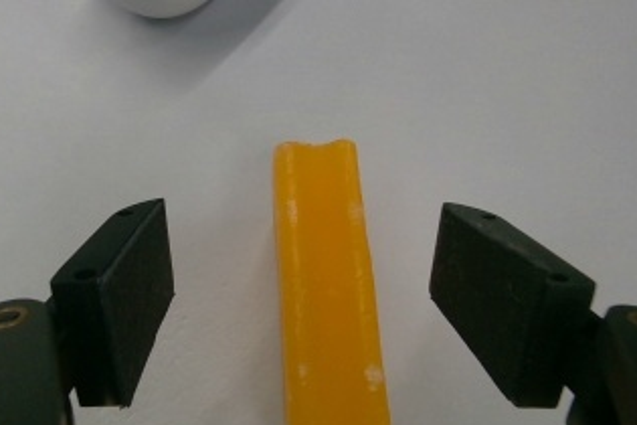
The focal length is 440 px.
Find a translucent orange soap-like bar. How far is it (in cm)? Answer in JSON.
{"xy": [336, 407], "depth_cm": 12.9}
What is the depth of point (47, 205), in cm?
21.5
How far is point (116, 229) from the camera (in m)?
0.090
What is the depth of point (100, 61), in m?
0.244
